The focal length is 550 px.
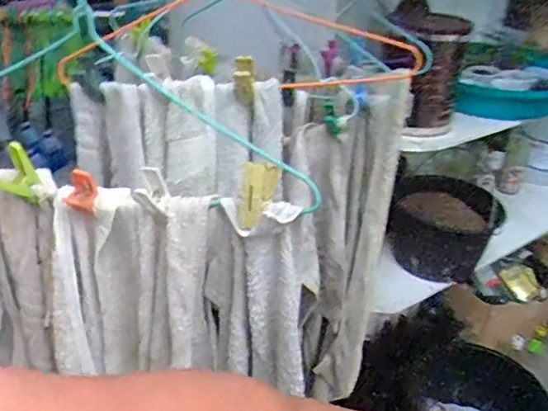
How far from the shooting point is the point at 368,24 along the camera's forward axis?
917 mm

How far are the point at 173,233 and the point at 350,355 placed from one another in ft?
1.948

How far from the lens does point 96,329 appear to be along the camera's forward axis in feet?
2.056

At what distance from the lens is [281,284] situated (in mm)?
529

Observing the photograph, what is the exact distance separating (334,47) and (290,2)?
142 mm

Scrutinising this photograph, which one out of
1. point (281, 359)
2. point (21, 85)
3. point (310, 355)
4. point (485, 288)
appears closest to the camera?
point (281, 359)

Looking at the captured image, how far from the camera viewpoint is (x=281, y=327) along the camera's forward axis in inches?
21.80

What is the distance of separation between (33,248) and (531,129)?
1505 mm

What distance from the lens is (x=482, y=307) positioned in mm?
1884

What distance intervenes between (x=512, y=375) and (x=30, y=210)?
150.4cm

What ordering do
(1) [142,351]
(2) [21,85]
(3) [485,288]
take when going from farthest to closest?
(3) [485,288] → (2) [21,85] → (1) [142,351]

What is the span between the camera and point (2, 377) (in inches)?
9.46

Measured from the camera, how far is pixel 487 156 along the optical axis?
5.124ft

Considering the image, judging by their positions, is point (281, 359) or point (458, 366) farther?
point (458, 366)

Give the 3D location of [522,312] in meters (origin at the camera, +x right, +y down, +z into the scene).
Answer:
(0.872, 0.376, 1.944)

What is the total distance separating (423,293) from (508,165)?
0.601 m

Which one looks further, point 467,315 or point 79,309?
point 467,315

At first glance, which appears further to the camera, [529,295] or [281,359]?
[529,295]

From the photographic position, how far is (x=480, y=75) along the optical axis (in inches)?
50.84

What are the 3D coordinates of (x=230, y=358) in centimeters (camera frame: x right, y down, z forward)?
(-4.6, 16.3, 58.7)

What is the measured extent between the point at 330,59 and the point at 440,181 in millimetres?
608

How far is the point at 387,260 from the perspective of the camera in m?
1.304

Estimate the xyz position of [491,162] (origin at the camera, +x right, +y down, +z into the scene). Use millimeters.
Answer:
(631, -123, 1605)
